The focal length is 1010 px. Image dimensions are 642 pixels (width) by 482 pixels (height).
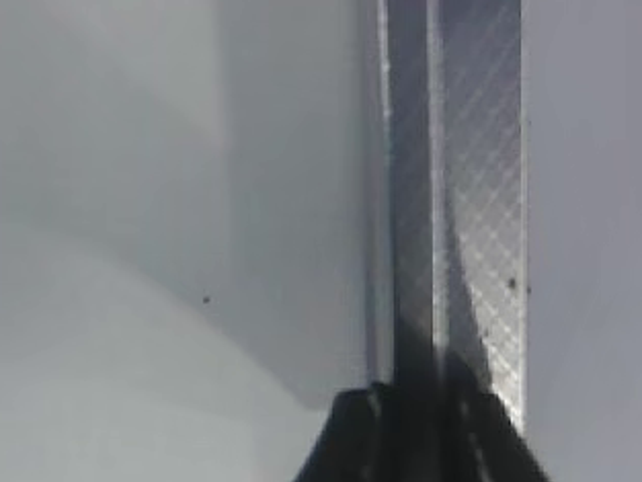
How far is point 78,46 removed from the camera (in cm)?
11.7

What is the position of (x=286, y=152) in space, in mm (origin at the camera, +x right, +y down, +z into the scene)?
(-4, -11, 122)

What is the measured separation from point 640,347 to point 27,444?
0.080 m

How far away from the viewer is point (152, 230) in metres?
0.125

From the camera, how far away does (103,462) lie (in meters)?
0.134

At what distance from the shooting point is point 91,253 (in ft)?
0.410

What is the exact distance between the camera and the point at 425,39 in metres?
0.113

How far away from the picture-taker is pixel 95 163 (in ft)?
0.398

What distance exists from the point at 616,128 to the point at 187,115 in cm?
5.2

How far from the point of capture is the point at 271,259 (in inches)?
4.99

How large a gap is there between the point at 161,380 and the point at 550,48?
0.064 meters

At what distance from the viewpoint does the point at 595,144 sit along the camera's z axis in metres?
0.122

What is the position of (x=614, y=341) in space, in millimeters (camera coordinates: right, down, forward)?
(38, 13, 130)

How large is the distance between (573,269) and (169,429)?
5.6cm

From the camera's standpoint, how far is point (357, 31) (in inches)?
4.57

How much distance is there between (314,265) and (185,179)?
0.063 ft

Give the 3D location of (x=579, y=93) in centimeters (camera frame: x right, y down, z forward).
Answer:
(3.1, -1.8, 12.0)

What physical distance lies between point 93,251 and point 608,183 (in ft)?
0.209
